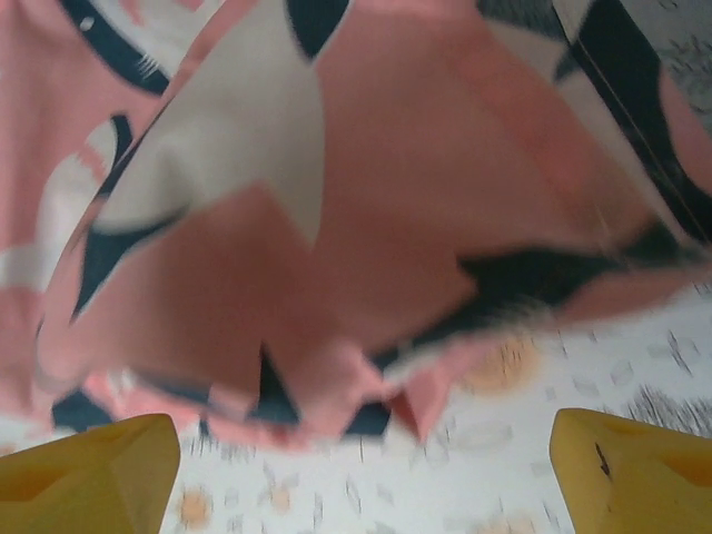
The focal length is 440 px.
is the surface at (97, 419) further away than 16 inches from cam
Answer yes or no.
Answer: No.
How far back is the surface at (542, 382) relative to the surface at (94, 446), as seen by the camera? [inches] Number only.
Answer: 3.1
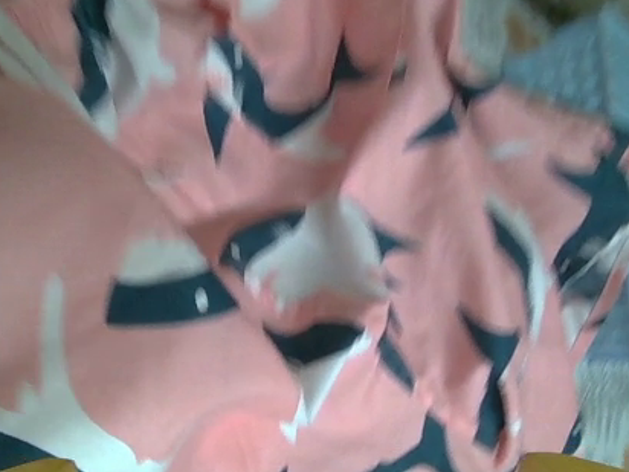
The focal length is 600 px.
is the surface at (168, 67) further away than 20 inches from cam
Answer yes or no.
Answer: No.
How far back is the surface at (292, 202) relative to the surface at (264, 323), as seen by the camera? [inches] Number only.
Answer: 1.8
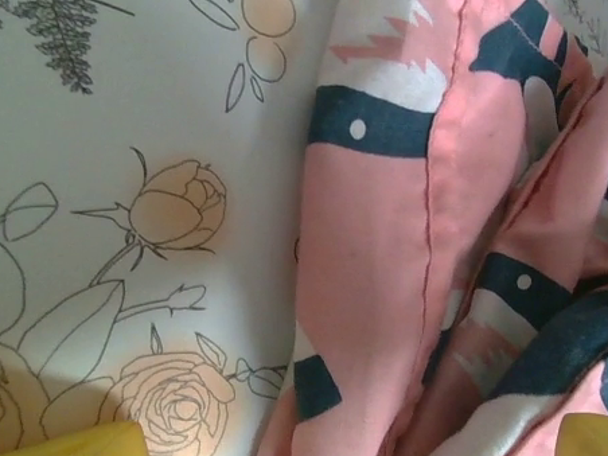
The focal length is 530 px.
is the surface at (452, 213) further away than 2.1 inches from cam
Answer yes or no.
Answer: Yes.
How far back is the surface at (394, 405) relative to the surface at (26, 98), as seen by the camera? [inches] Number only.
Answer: 0.9
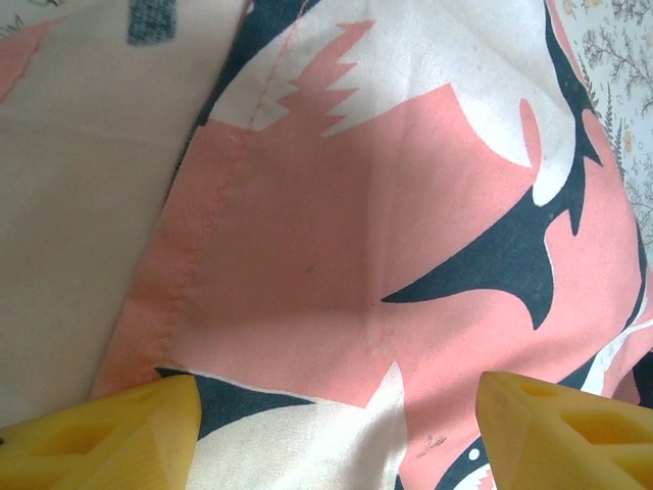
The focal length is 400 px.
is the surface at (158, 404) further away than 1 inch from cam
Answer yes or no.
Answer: Yes.
